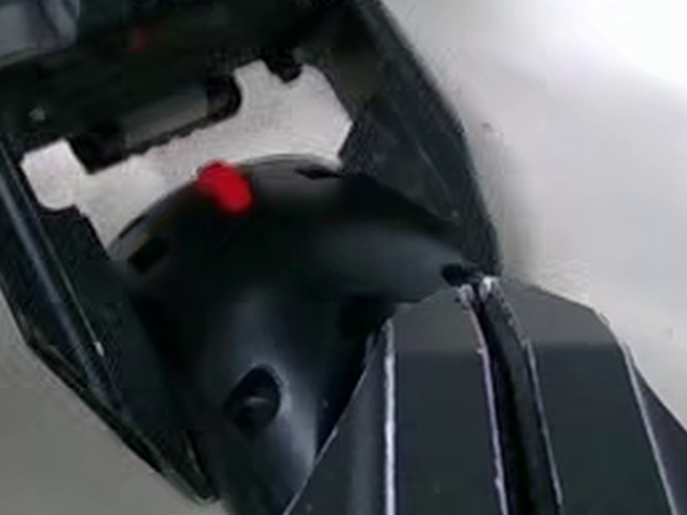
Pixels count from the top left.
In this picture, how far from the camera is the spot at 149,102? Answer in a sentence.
It's roughly 20.3cm from the lens.
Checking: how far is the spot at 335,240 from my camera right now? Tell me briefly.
About 17.2cm.
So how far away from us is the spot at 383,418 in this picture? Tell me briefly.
About 7.1cm.
